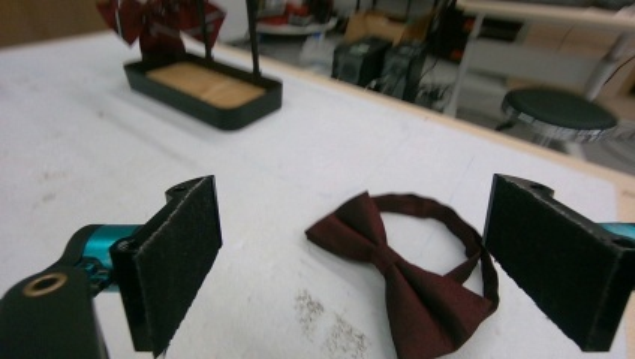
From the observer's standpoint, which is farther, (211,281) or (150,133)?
(150,133)

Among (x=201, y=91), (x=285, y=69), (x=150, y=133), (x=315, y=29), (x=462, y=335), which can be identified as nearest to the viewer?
(x=462, y=335)

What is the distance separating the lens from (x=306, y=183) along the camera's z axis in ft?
0.949

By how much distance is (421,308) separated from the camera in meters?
0.178

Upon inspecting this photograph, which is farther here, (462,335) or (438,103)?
(438,103)

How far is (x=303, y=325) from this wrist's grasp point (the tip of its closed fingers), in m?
0.108

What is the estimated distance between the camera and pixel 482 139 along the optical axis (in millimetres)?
370

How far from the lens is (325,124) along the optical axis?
0.376 meters

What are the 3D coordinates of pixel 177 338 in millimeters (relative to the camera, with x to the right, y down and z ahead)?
(-76, 87, 176)

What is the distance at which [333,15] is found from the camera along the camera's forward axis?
302.5cm

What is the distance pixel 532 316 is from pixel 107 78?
53.6 centimetres

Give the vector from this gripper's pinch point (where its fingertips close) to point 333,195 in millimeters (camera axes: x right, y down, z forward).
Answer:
(4, 7, 165)

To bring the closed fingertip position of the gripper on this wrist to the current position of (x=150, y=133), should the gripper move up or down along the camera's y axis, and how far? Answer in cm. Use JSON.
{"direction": "up", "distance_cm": 5.4}

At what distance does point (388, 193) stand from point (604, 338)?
0.656 feet

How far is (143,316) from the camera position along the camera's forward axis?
0.202 ft

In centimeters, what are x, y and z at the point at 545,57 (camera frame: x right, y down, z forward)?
(105.0, -55.9, 148.4)

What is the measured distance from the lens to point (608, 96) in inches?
72.09

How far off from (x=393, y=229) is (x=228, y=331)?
0.447 feet

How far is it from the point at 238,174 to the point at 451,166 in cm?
20.6

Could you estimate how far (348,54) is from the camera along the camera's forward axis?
1.570m

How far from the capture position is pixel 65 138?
32.3 cm

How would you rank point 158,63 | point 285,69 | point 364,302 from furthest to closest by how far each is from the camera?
point 285,69
point 158,63
point 364,302

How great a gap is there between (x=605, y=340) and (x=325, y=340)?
0.460 ft

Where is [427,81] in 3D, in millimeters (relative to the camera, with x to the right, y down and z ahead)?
(709, -629, 2094)

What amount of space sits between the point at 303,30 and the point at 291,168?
2.654 meters

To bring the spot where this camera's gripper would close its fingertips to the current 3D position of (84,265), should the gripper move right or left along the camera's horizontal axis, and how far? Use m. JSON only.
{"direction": "left", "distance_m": 0.056}

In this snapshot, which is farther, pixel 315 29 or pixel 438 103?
pixel 315 29
